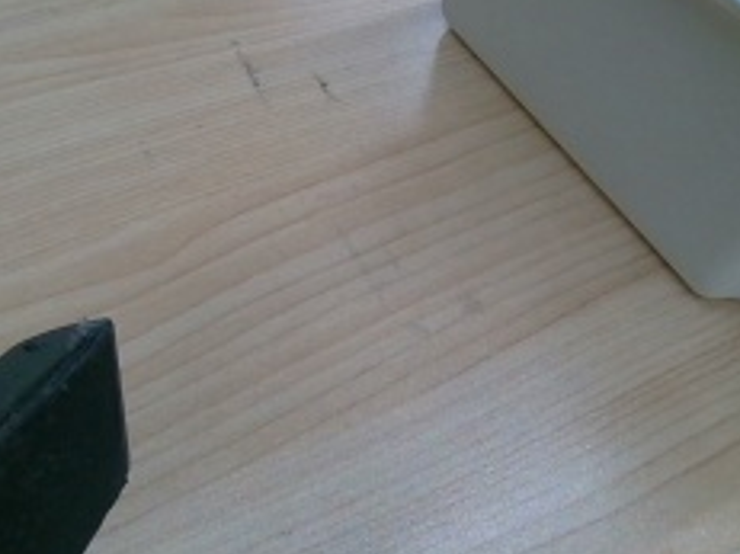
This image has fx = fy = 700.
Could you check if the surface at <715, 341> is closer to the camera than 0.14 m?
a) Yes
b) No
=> b
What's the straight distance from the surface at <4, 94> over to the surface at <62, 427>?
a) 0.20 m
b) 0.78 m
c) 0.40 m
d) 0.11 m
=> a
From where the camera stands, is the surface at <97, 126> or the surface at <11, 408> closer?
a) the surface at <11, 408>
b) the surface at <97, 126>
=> a
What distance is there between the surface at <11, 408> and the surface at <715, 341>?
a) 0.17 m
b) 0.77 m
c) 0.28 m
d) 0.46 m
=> a
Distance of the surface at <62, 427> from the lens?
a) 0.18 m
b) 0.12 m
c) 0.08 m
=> c
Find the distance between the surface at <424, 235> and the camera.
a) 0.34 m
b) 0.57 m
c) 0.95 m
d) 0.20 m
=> d
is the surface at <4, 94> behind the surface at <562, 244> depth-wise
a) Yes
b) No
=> a
